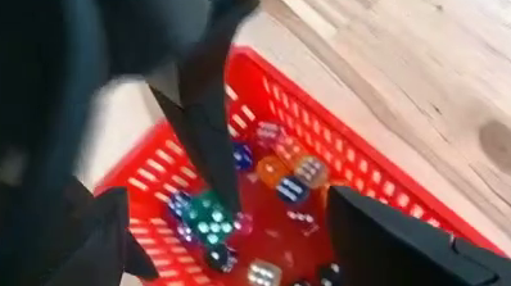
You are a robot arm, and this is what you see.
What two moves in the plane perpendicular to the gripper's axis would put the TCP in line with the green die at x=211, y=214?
left by 0.1 inches, then down by 2.9 inches
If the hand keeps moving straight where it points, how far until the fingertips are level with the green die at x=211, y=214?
4.3 inches
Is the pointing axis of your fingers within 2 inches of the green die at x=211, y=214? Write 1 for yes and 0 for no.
0
